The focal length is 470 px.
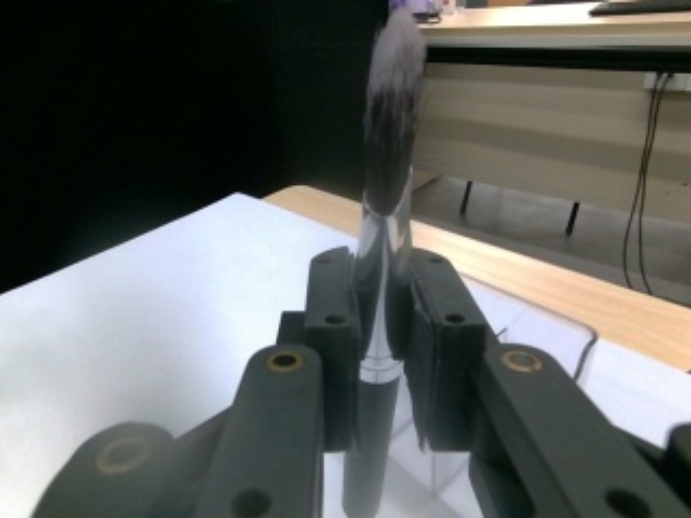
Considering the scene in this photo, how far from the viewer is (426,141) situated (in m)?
1.661

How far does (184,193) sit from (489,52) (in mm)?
717

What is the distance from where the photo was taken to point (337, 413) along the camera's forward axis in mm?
79

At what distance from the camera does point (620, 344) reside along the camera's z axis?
1.183 ft

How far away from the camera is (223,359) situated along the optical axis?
35.6 cm

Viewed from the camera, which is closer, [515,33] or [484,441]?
[484,441]

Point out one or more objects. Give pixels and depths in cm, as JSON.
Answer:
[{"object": "brush", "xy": [376, 283], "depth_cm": 8.7}]

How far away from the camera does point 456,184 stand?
85.33 inches

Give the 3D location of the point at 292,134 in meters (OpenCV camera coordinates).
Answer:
(-0.128, -0.301, 1.135)

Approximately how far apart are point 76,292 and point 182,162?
53.0 cm

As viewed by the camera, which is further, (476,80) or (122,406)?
(476,80)

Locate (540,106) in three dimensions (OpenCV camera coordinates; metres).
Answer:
(0.561, -0.438, 1.353)

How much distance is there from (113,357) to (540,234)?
64.82 inches

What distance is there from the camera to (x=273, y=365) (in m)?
0.070

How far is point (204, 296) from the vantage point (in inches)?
16.95

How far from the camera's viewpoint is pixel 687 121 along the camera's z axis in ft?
3.749

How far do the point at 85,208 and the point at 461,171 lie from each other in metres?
1.204

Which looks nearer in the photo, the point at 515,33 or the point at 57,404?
the point at 57,404
